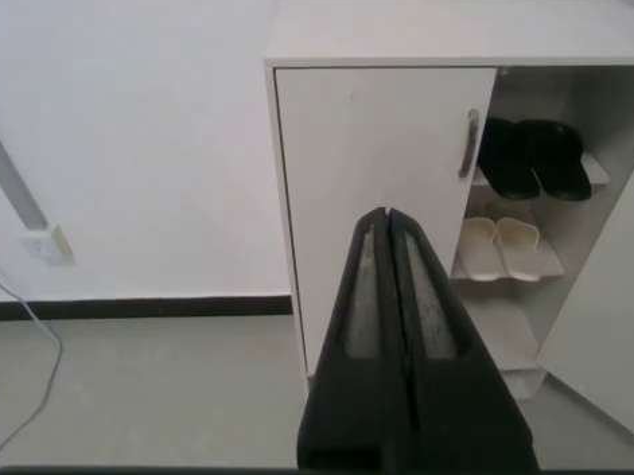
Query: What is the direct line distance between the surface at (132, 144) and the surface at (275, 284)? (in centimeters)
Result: 41.3 cm
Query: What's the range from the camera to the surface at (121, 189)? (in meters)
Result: 0.840 m
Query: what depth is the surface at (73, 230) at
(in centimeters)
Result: 90.9 cm
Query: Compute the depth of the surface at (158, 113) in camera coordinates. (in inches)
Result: 29.1 in
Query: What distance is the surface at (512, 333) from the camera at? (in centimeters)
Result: 84.9 cm
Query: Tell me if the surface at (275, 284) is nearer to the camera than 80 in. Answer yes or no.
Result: yes
